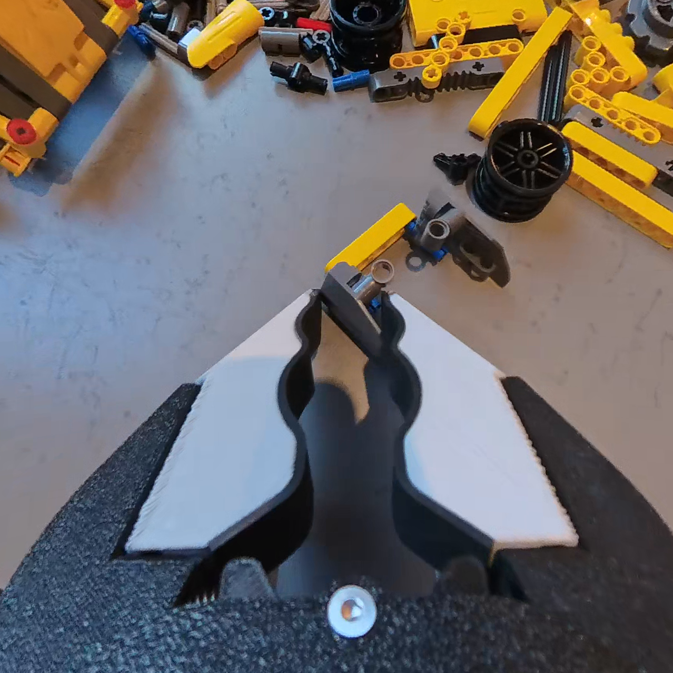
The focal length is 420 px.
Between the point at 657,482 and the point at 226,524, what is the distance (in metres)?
0.145

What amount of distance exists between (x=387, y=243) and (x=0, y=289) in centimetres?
14.6

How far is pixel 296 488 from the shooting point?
7.1cm

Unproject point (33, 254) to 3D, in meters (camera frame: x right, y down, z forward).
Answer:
(-0.115, -0.032, 0.169)

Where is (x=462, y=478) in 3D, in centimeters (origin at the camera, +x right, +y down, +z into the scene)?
(2.2, 2.5, 7.2)

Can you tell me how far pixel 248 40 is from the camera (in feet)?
0.623

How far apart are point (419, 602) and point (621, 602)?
0.028 metres

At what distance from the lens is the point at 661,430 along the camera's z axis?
0.460 ft

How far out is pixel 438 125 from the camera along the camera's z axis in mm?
175

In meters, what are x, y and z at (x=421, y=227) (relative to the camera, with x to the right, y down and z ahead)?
(0.031, -0.039, 0.149)

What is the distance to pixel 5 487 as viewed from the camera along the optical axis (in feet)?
0.486

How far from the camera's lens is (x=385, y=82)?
17.1 cm

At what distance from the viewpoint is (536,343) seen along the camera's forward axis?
5.92 inches

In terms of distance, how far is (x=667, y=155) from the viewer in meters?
0.156

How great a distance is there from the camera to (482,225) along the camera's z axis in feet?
0.535
